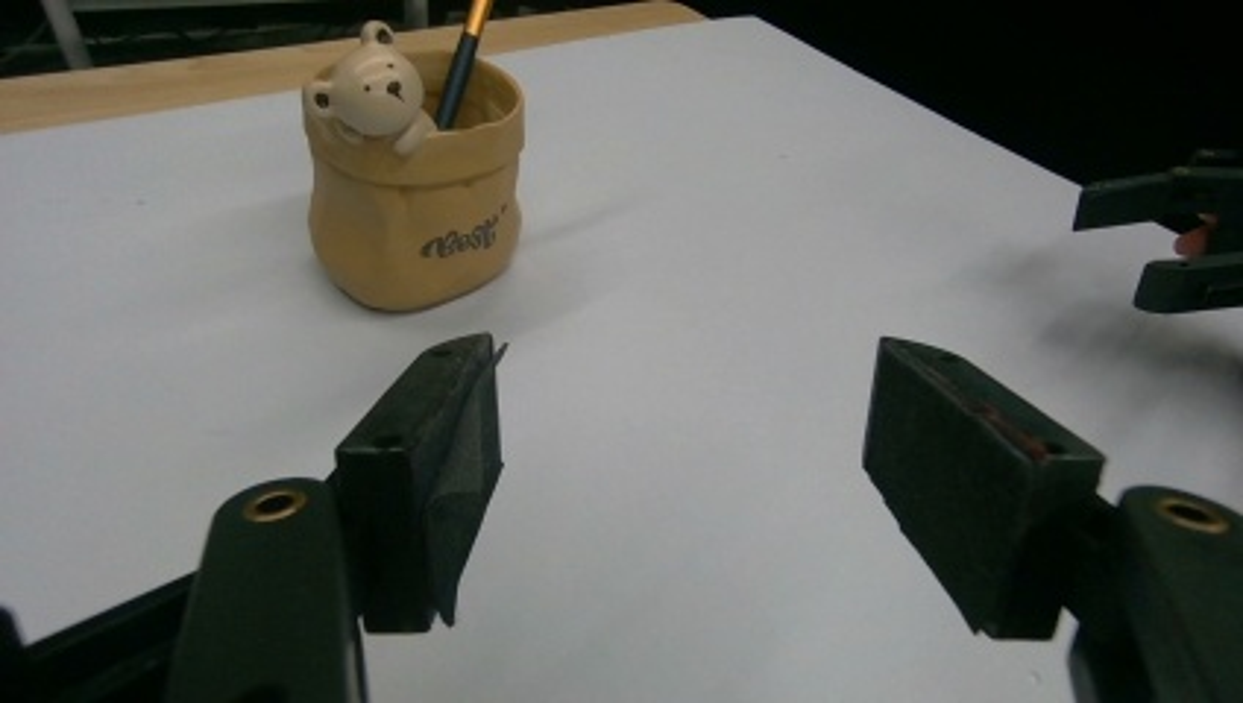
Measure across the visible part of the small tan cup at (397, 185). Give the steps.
Real size ≈ 7.3 cm
Edges: (313, 188), (513, 182)
Size in pixels = sqrt((513 - 313)^2 + (188 - 182)^2) = 200 px
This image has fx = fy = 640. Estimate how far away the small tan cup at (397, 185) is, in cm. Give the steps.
Depth = focal length * real size / size in pixels = 640 * 7.3 / 200 = 23.4 cm
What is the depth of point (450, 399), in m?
0.080
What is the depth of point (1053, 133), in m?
0.626
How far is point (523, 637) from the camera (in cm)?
18.2
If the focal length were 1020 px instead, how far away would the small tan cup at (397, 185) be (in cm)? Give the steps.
Depth = focal length * real size / size in pixels = 1020 * 7.3 / 200 = 37.2 cm
